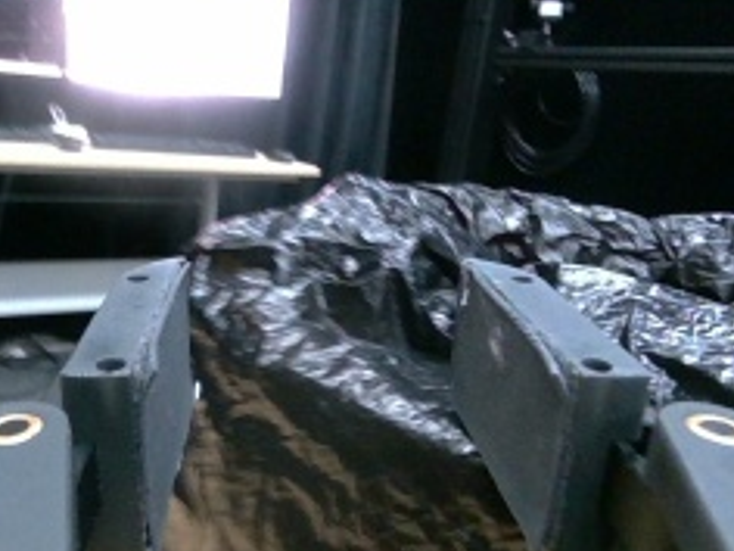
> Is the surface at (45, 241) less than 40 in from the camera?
No
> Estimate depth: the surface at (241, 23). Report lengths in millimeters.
1767 mm
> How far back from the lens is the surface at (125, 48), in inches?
65.7 in
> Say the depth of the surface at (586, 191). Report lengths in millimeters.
1459 mm
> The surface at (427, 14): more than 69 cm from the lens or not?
Yes
